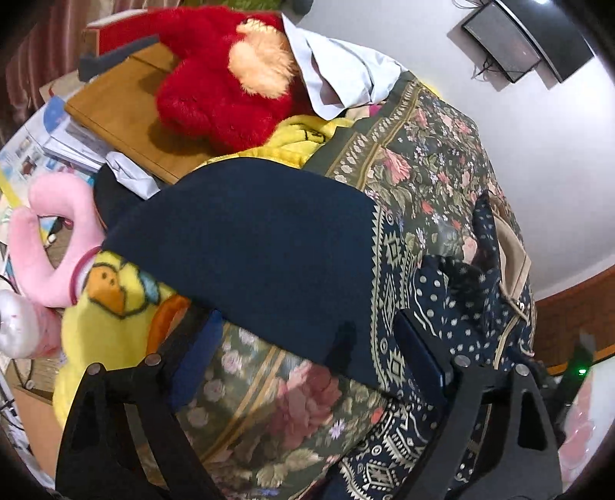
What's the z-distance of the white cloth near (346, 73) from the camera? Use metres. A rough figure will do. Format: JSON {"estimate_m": 0.33}
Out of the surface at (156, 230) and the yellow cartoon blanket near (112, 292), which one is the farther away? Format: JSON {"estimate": "surface at (156, 230)"}
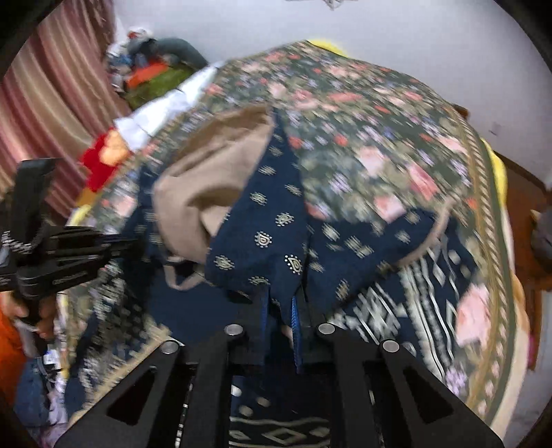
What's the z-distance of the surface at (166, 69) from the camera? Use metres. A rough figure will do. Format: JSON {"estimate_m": 1.03}
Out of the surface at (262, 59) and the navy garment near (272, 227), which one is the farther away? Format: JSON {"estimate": "surface at (262, 59)"}
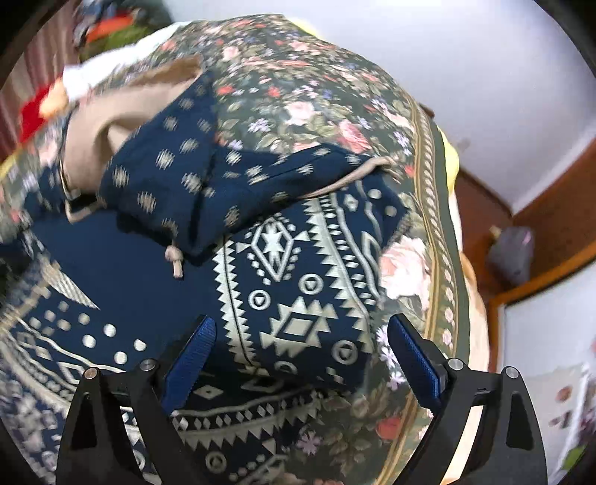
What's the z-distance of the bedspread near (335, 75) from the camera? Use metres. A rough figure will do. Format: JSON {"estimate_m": 0.33}
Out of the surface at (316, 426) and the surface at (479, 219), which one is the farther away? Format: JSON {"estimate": "surface at (479, 219)"}
